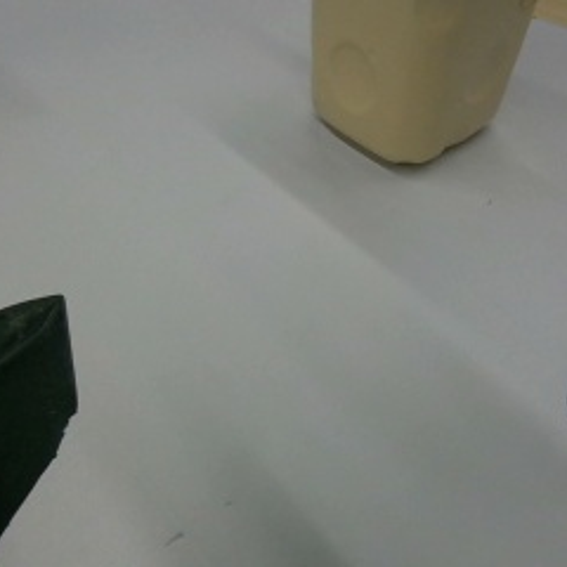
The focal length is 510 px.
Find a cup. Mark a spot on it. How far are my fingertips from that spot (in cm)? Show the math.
Where the fingertips would meet: pixel (318, 322), depth ≈ 11.2 cm
Cup: pixel (416, 72), depth ≈ 21.5 cm
Ahead = object depth − fingertip depth = 21.5 − 11.2 = 10.3 cm
Right of the fingertips ≈ 5.0 cm
Down from the fingertips ≈ -9.8 cm
Straight-line distance = √(ahead² + right² + down²) = √(10.3² + 5.0² + (-9.8)²) = 15.1 cm
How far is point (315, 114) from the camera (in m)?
0.29
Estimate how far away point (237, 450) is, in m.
0.17
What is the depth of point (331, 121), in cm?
27.3
